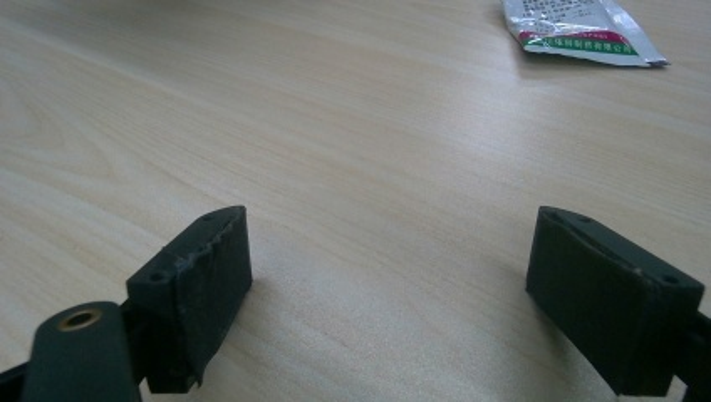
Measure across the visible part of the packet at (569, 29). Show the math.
Actual span: about 7.1 cm
Edge pixels: (508, 25), (644, 34)
Span in the image = sqrt((644 - 508)^2 + (34 - 25)^2) = 136 px
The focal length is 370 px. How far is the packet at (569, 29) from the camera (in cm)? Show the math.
Depth = focal length * actual span / span in the image = 370 * 7.1 / 136 = 19.3 cm
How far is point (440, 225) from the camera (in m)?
0.117
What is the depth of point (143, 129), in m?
0.147
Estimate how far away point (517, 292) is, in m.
0.102
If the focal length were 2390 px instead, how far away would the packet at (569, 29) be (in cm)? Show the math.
Depth = focal length * actual span / span in the image = 2390 * 7.1 / 136 = 124.8 cm
